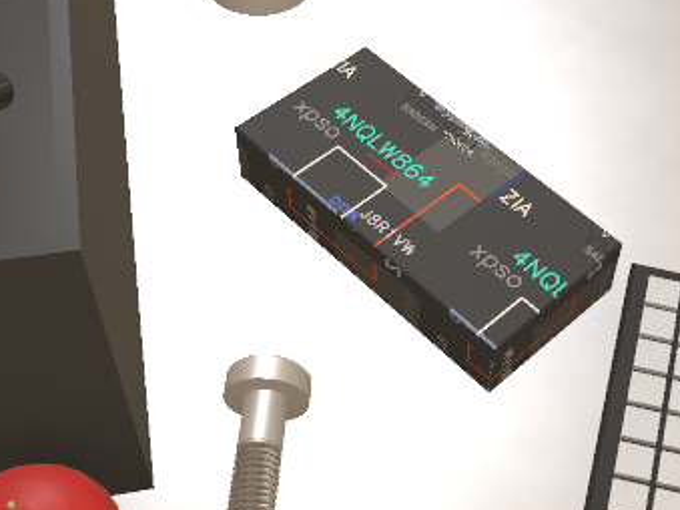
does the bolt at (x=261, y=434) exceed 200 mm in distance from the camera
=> Yep.
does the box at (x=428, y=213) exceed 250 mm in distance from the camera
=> Yep.
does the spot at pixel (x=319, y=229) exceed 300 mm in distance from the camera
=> Yep.
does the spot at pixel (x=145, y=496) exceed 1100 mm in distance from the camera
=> Nope.
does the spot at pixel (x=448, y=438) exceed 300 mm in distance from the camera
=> Yep.
